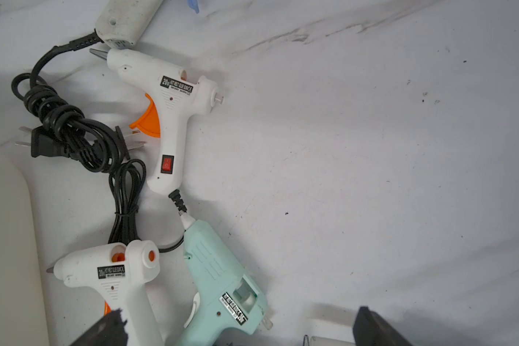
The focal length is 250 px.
Q1. If the arm reached for the image centre instead of the white glue gun seen at 179,99, which way would it be off from the white glue gun seen at 179,99, left or right?
A) left B) right
A1. B

Q2. If someone wants the gripper to touch the white glue gun seen at 179,99, which way, right or left, should they move it in the camera's view?
A) left B) right
A2. A

